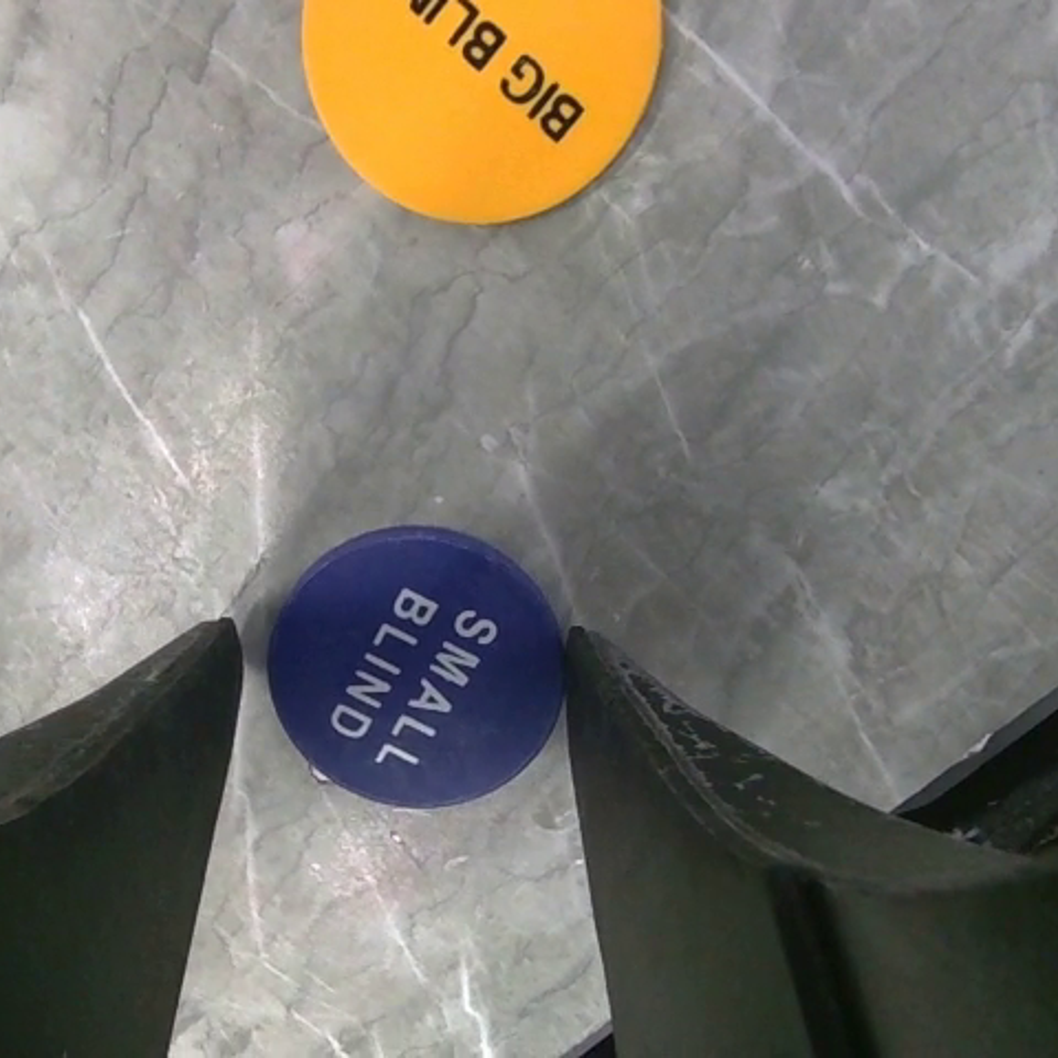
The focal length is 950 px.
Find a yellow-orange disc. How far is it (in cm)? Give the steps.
Pixel: (477, 93)
Edge pixels: (318, 111), (642, 111)
Span in the image = 642 - 318 = 324 px
Real span ~ 4.4 cm
Depth = focal length * real span / span in the image = 950 * 4.4 / 324 = 12.9 cm
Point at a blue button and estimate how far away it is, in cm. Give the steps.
Pixel: (417, 640)
Edge pixels: (415, 527), (415, 805)
Span in the image = 805 - 527 = 278 px
Real span ~ 4.3 cm
Depth = focal length * real span / span in the image = 950 * 4.3 / 278 = 14.7 cm
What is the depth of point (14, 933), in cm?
7.0
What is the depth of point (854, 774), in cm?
15.5
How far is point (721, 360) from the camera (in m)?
0.139
